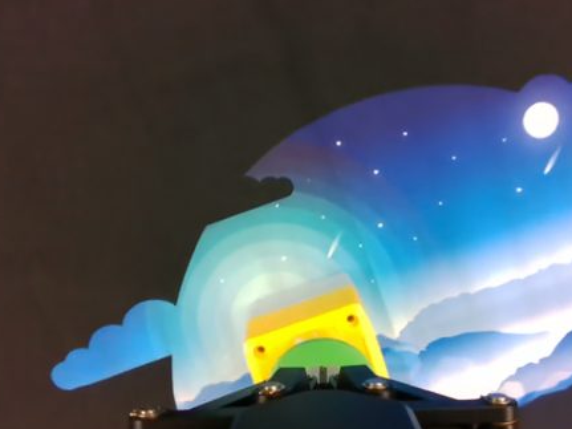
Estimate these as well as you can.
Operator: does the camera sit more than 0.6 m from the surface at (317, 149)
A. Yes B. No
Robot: B
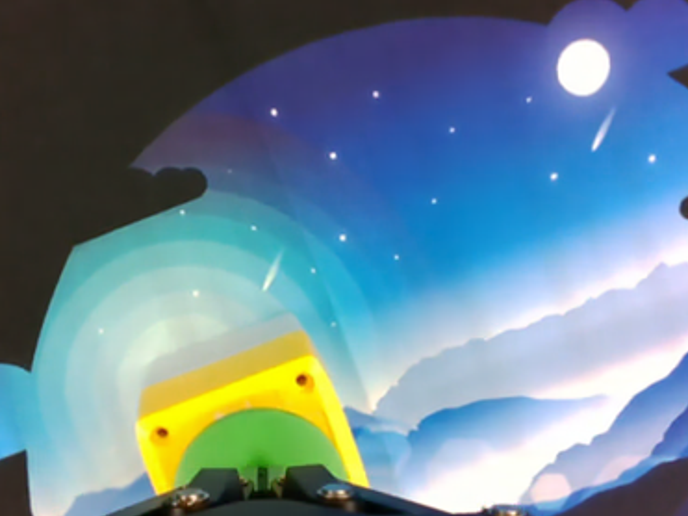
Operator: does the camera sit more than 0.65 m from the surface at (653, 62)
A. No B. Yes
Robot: A
